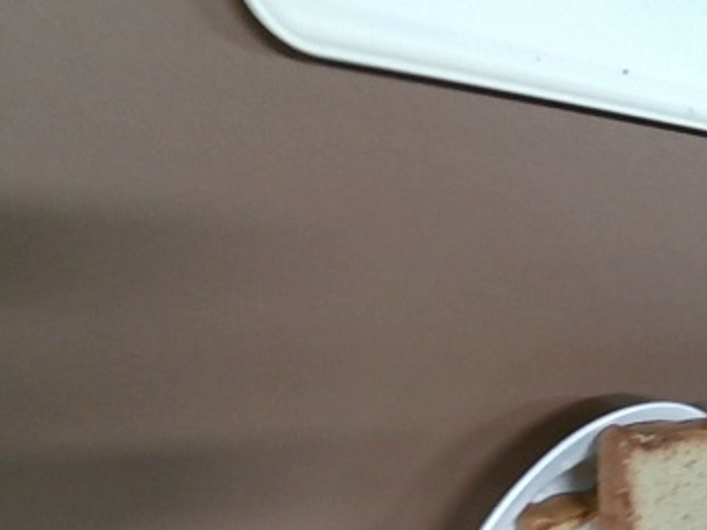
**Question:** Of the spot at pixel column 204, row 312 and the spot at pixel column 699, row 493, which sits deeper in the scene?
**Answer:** the spot at pixel column 699, row 493

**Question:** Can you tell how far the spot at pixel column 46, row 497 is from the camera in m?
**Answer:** ~0.280 metres

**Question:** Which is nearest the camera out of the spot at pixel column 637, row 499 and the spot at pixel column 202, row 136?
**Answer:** the spot at pixel column 202, row 136

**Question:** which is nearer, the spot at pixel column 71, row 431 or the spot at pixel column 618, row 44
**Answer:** the spot at pixel column 71, row 431

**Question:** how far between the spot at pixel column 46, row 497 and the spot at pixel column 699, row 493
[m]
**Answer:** ~0.293 metres

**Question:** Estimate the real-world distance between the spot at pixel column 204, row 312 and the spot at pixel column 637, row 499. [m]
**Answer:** ~0.214 metres

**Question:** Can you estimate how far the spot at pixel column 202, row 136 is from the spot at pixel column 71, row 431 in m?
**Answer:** ~0.109 metres

